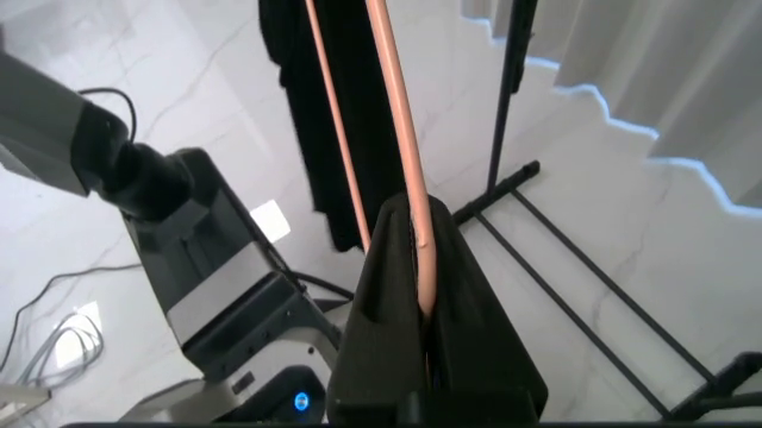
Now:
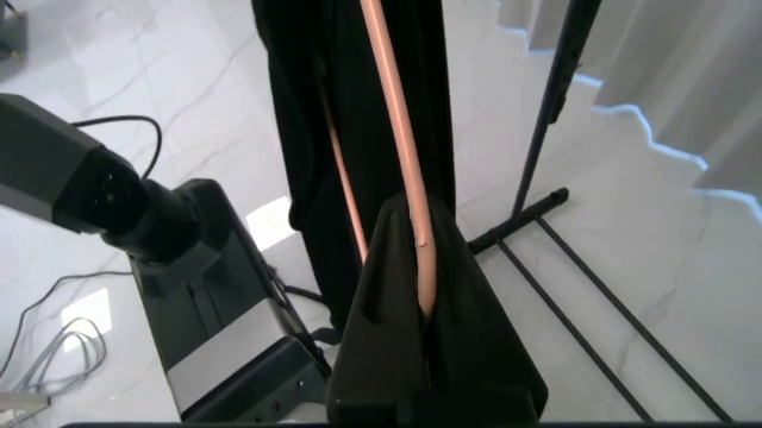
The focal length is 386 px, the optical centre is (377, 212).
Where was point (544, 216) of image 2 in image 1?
[518, 188]
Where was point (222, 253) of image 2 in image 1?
[210, 209]
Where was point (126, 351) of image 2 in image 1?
[123, 341]
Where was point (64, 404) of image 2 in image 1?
[65, 396]
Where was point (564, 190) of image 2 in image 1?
[536, 163]
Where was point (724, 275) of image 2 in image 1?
[684, 231]
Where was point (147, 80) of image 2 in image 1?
[128, 84]
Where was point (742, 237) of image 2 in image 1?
[698, 195]
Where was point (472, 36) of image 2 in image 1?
[442, 26]
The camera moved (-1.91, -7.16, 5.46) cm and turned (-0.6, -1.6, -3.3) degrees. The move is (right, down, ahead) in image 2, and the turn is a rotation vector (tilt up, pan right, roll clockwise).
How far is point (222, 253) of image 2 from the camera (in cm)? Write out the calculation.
Same point in image 1: (210, 209)
Lens distortion: small
With the camera's turn undone = (210, 209) rotated by (0.6, 1.6, 3.3) degrees = (223, 196)
Parallax in y = 196 − 253 = -57 px
Pixels from centre = 196 − 212 = -16 px
Depth = (focal length × move down − pixels from centre × move ahead) / parallax = (386 × (-7.16) − (-16) × 5.46) / (-57) = (-2763.76 − (-87.36)) / (-57) = -2676.4 / (-57) = 47.0 cm
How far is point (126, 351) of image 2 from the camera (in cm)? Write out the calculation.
Same point in image 1: (123, 341)
Lens distortion: small
With the camera's turn undone = (123, 341) rotated by (0.6, 1.6, 3.3) degrees = (132, 320)
Parallax in y = 320 − 351 = -31 px
Pixels from centre = 320 − 212 = 108 px
Depth = (focal length × move down − pixels from centre × move ahead) / parallax = (386 × (-7.16) − 108 × 5.46) / (-31) = (-2763.76 − 589.68) / (-31) = -3353.44 / (-31) = 108.2 cm
